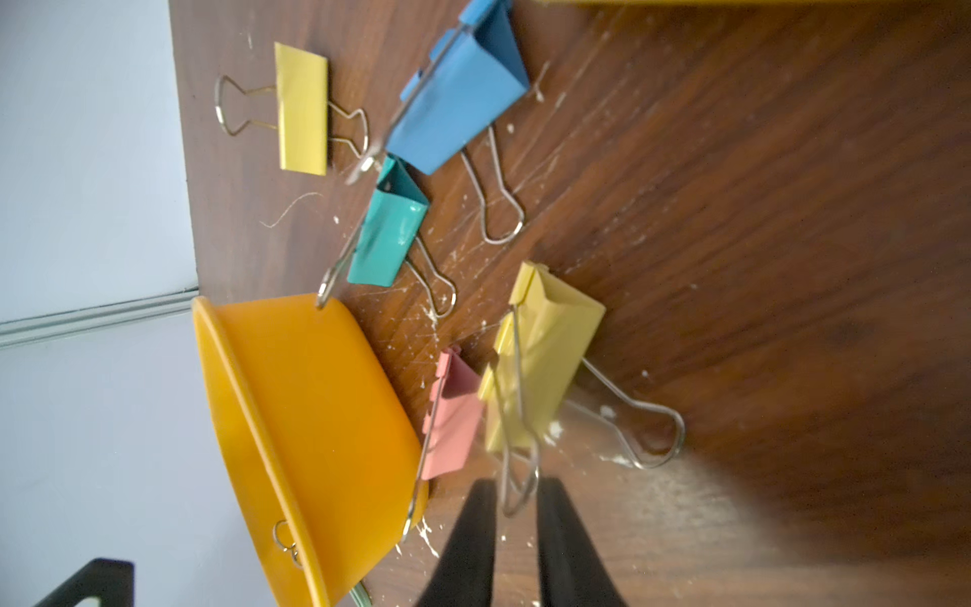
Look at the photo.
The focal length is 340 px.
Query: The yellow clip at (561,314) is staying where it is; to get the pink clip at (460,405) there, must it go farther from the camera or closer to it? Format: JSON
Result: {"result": "closer"}
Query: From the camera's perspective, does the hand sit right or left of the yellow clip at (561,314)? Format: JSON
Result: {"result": "left"}
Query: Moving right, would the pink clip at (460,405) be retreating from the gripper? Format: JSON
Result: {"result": false}
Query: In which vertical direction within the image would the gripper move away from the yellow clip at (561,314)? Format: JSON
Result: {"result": "down"}
